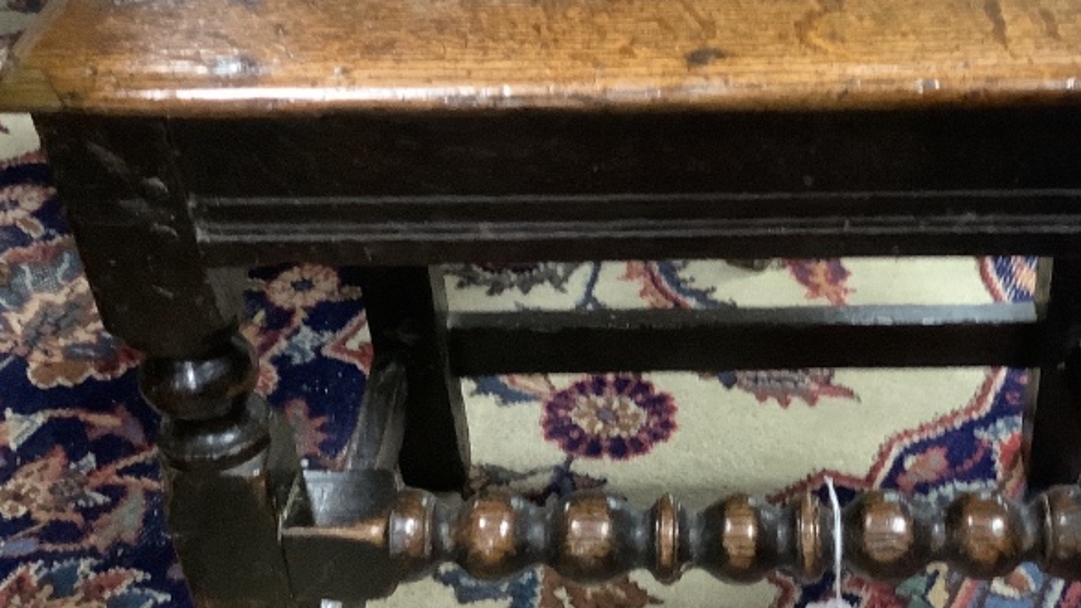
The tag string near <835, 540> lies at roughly 0.884 m from the camera.
